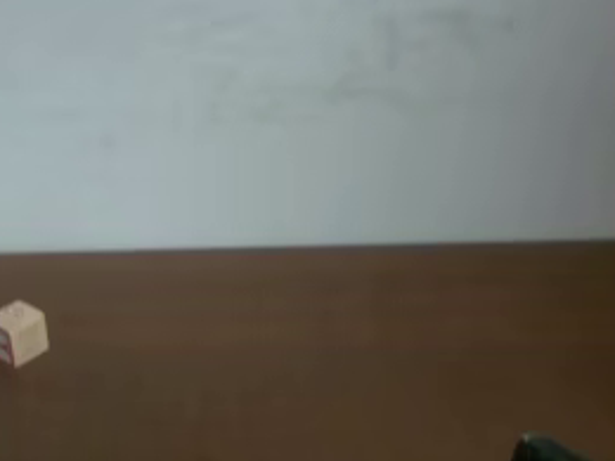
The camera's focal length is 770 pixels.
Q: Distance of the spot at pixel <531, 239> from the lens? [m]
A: 0.723 meters, roughly.
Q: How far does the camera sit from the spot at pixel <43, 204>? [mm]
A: Looks like 646 millimeters.
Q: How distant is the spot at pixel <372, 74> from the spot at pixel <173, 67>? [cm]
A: Best guess: 15.9 centimeters.
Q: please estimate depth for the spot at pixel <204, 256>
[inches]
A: Depth: 26.3 inches.
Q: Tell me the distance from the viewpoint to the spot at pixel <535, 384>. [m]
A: 0.535 meters, roughly.
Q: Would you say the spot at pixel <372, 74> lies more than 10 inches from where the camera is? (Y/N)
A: Y
